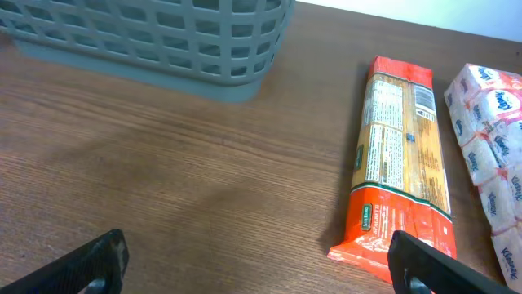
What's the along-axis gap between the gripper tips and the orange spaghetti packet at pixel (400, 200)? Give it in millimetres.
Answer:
106 millimetres
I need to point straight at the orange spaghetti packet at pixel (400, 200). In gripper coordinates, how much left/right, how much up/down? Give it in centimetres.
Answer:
11.5 centimetres right, then 5.8 centimetres down
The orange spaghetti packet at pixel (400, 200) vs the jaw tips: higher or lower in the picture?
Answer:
higher
